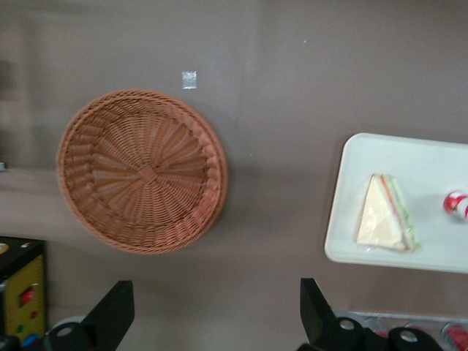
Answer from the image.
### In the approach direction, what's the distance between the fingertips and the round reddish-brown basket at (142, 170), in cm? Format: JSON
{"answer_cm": 37.7}

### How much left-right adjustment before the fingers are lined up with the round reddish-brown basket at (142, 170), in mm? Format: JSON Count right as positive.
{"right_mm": -161}

